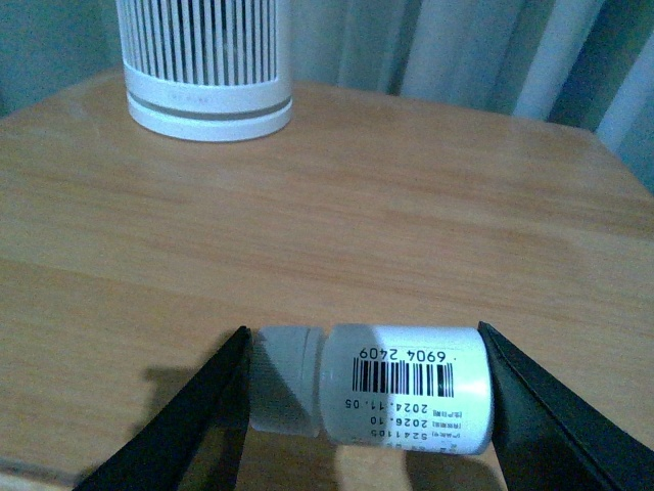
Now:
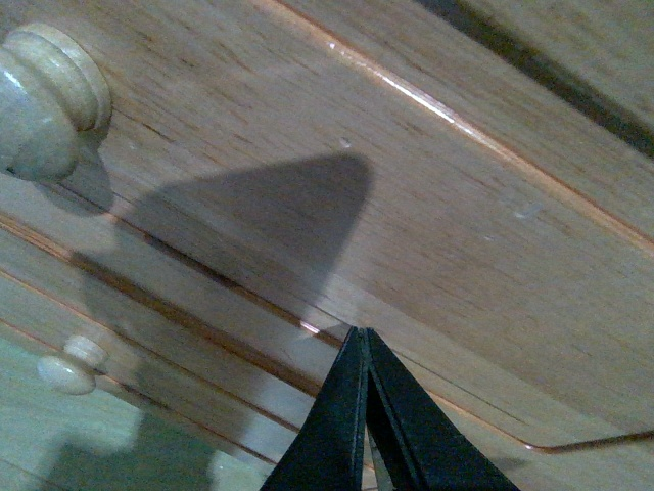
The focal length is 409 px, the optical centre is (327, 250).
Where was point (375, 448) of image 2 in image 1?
on the gripper
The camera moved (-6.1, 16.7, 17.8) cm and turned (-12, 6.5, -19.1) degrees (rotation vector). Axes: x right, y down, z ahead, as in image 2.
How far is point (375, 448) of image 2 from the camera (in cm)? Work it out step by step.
In image 1: it moves with the camera, so can't triangulate
Estimated depth ≈ 8.4 cm
